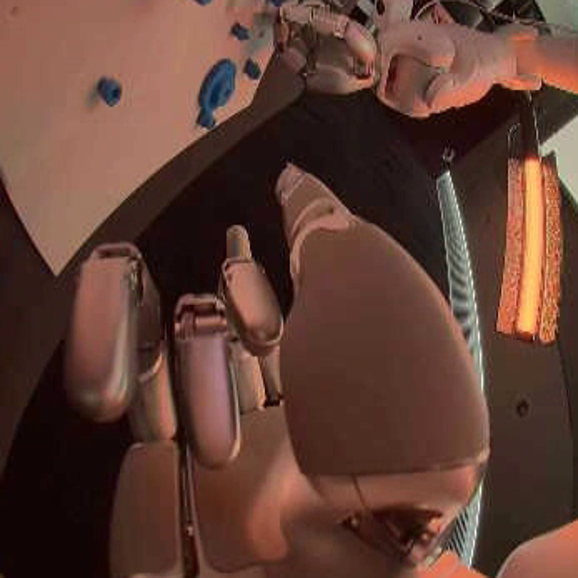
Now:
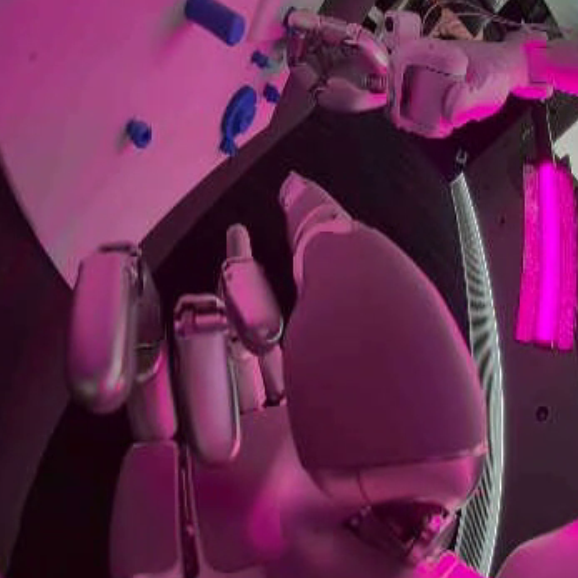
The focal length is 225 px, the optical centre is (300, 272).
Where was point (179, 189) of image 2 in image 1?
[155, 158]
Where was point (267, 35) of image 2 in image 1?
[247, 8]
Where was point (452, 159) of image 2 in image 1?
[439, 157]
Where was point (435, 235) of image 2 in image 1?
[419, 228]
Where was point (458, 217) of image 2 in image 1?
[443, 212]
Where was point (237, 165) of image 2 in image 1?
[217, 141]
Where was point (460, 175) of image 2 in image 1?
[446, 173]
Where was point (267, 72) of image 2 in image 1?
[247, 46]
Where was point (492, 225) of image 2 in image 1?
[476, 222]
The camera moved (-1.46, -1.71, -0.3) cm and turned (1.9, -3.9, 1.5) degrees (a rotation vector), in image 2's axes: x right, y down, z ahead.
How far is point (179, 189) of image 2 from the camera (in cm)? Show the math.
Same point in image 1: (155, 158)
Lens distortion: too large to triangulate
Depth by eye ≈ 24.2 cm
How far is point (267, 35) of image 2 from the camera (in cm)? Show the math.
Same point in image 1: (247, 8)
Lens distortion: too large to triangulate
Depth by eye ≈ 19.0 cm
